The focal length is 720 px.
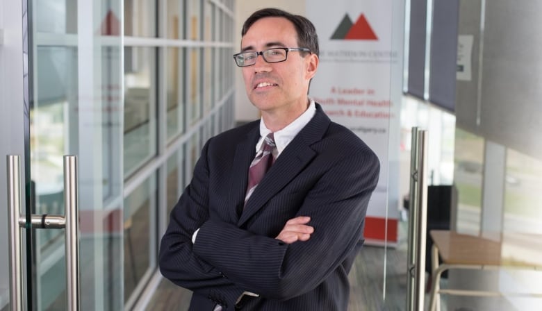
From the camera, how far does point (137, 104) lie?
13.4 ft

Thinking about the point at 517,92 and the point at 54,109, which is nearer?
the point at 54,109

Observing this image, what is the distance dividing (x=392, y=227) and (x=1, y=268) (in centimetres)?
116

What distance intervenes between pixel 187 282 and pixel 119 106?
0.53 metres

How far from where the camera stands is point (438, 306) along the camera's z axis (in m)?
2.27

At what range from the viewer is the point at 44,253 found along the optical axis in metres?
1.96

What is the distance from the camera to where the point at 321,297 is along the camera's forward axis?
1621 millimetres

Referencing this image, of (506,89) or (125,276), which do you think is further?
(125,276)

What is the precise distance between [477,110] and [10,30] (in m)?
1.38

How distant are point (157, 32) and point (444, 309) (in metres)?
2.72

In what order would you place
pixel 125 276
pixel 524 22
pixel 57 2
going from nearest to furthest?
pixel 57 2 < pixel 524 22 < pixel 125 276

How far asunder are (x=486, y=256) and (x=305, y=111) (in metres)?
0.93

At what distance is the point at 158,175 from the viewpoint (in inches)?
176

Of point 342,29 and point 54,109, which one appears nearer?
point 54,109

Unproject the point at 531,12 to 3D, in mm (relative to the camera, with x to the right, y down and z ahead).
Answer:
(760, -416, 2096)

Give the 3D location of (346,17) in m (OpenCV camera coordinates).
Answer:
(0.29, -0.54, 2.79)

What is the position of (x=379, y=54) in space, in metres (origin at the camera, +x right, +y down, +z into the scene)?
(0.41, -0.38, 2.70)

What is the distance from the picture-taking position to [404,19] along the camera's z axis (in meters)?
2.04

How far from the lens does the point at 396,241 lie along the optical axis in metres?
2.22

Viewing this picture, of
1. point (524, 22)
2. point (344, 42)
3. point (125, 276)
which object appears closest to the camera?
point (524, 22)

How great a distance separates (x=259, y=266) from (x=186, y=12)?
3971 mm

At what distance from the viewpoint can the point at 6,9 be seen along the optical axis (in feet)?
6.72

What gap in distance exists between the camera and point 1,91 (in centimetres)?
204
